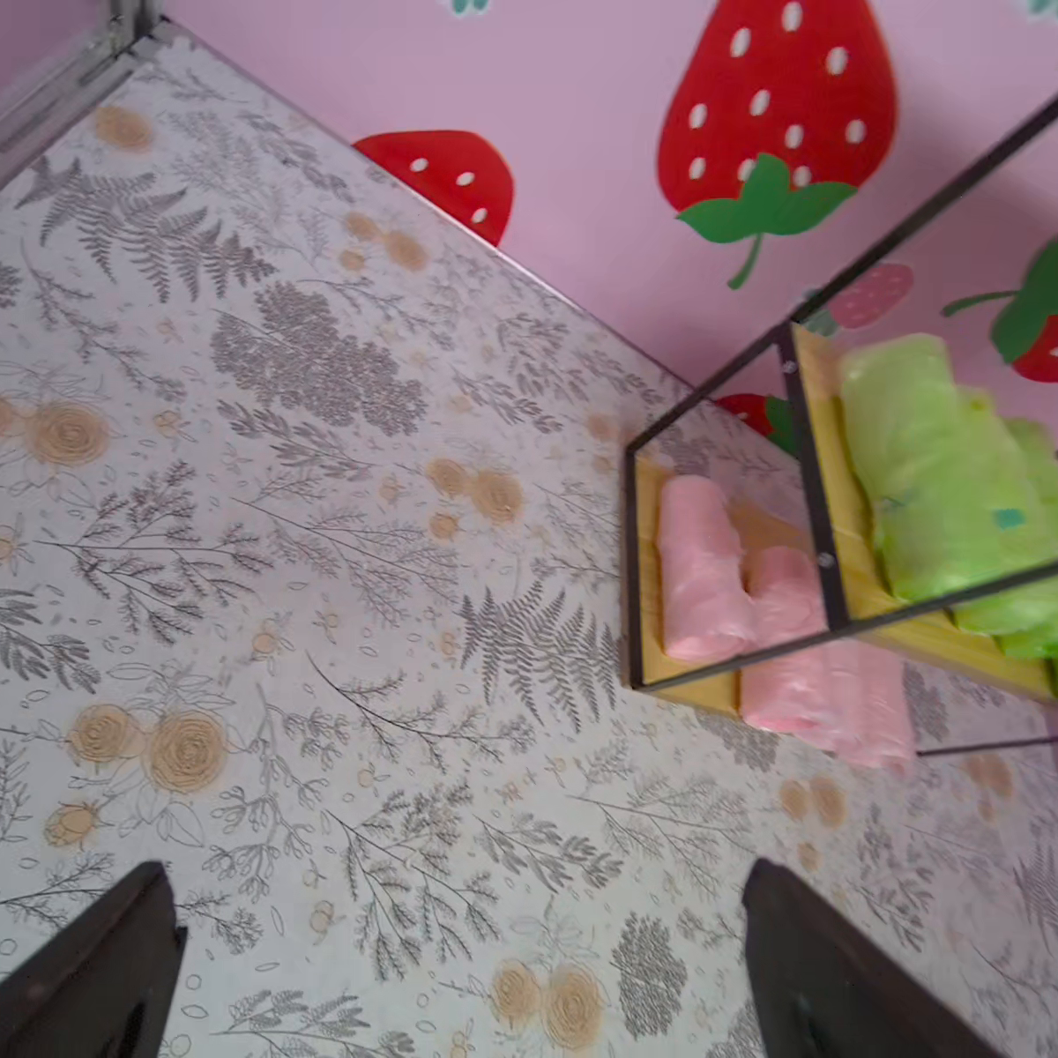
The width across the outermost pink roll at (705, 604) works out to 6 cm.
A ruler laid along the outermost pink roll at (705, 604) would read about 14 cm.
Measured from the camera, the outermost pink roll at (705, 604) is 43 cm away.
